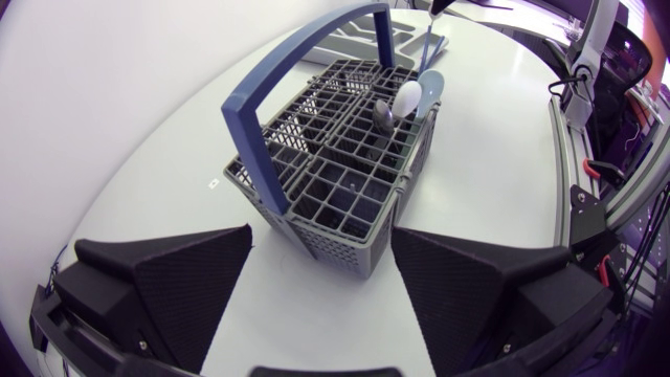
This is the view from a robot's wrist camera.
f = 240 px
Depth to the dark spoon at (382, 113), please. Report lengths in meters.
0.18 meters
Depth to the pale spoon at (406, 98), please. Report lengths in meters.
0.19 meters
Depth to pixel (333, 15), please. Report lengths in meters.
0.15 meters
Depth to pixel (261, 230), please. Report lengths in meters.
0.30 meters
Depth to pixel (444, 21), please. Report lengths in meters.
0.68 meters
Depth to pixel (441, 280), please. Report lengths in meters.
0.06 meters
